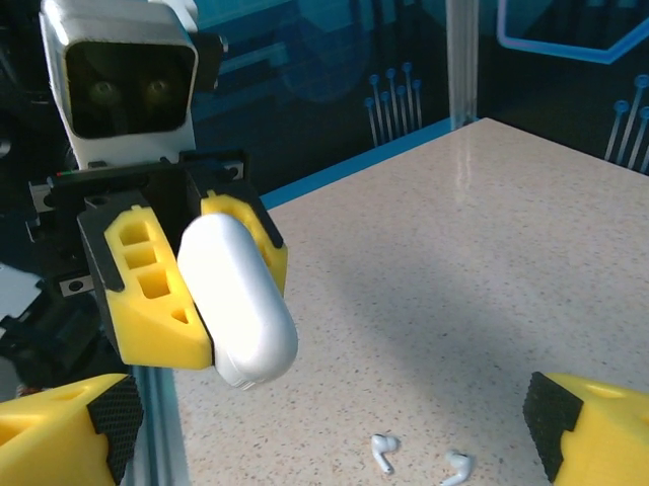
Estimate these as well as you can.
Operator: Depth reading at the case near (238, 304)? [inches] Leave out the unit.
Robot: 4.7
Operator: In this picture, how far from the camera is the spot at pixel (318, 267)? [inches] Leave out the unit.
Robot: 22.4
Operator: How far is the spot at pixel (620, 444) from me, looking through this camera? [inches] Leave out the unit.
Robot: 2.5
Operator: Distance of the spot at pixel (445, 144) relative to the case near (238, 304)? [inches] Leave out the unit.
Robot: 28.7
